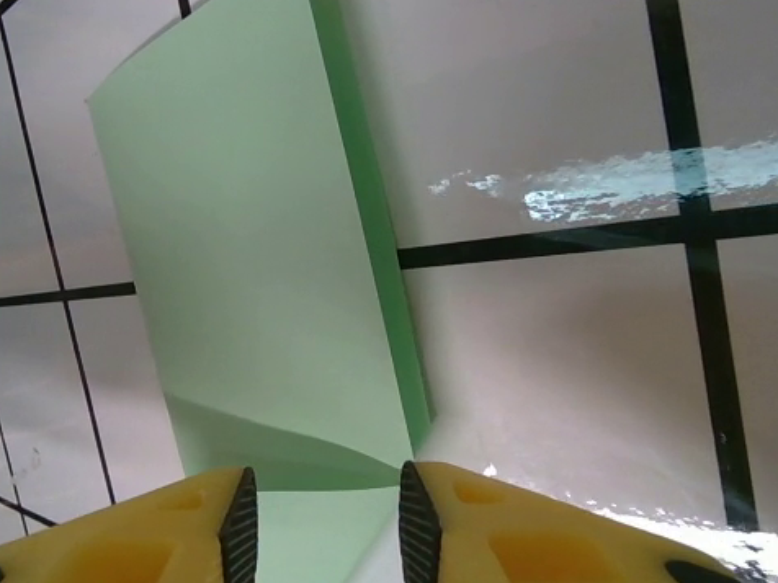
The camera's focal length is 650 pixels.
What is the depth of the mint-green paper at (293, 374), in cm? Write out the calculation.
True span ≈ 13.9 cm
Edge pixels: (199, 8), (346, 576)
Apparent span = √((346 − 199)² + (576 − 8)²) = 587 px
Depth = focal length × true span ÷ apparent span = 650 × 13.9 ÷ 587 = 15.4 cm
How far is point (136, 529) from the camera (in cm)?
7.1
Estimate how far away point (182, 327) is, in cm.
18.0
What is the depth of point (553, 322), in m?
0.106
